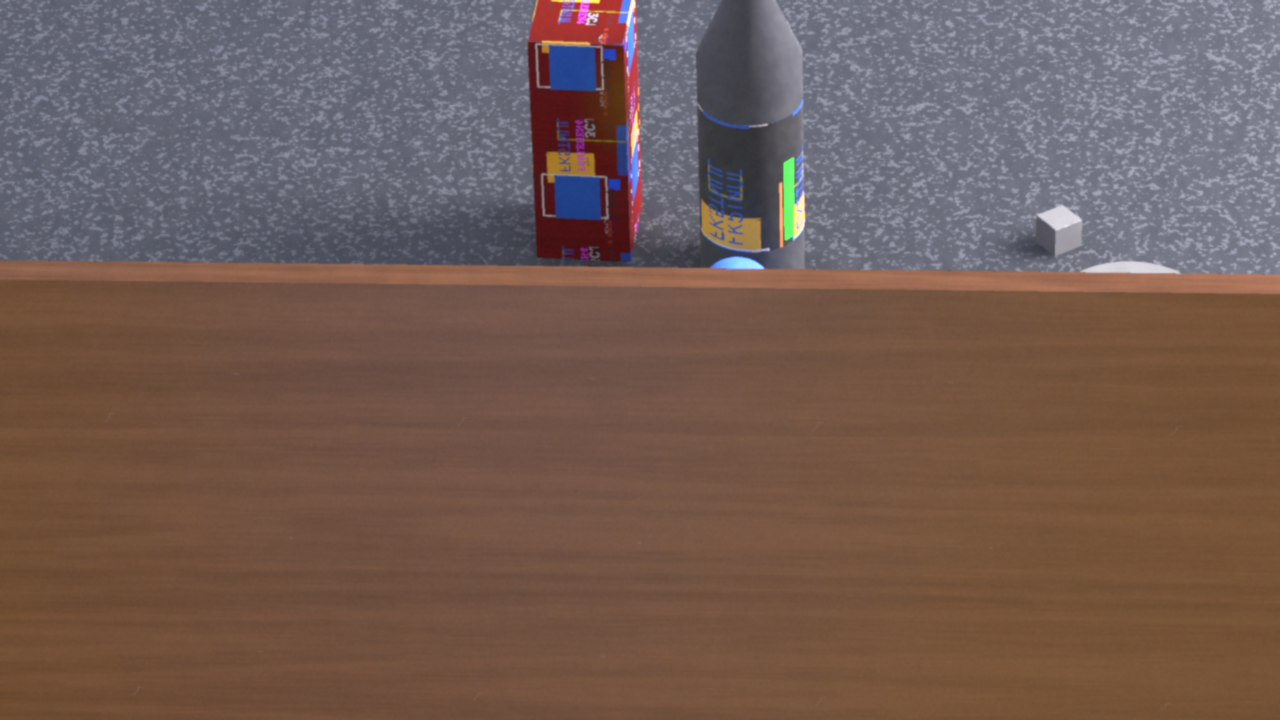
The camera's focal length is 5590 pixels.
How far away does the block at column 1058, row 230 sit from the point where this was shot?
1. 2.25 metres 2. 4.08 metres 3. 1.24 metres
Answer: 2. 4.08 metres
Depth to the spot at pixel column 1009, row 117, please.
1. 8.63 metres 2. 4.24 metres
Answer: 2. 4.24 metres
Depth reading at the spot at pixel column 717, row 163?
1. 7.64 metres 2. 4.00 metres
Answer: 2. 4.00 metres
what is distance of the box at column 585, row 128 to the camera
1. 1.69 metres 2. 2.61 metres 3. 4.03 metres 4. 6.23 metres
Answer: 3. 4.03 metres
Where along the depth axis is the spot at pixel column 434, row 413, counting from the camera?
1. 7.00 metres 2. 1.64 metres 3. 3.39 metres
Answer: 3. 3.39 metres
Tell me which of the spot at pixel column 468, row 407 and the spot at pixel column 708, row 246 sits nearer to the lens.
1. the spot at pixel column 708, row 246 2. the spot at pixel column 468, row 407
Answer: 2. the spot at pixel column 468, row 407
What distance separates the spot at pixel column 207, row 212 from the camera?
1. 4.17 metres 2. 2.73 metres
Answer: 1. 4.17 metres
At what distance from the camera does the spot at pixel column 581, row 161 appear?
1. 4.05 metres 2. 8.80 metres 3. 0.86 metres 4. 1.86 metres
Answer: 1. 4.05 metres
